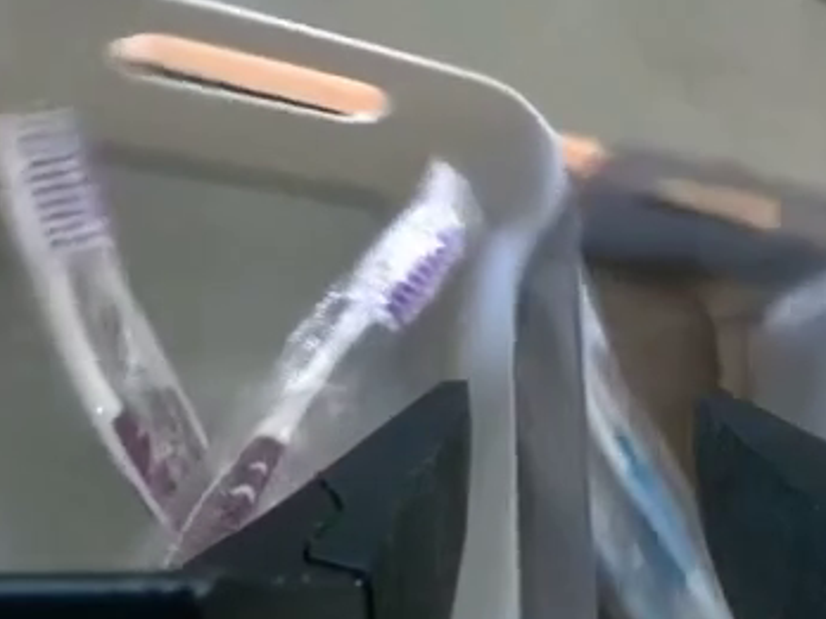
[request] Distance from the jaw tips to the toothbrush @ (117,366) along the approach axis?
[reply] roughly 4.6cm
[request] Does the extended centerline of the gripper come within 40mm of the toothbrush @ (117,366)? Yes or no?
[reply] no
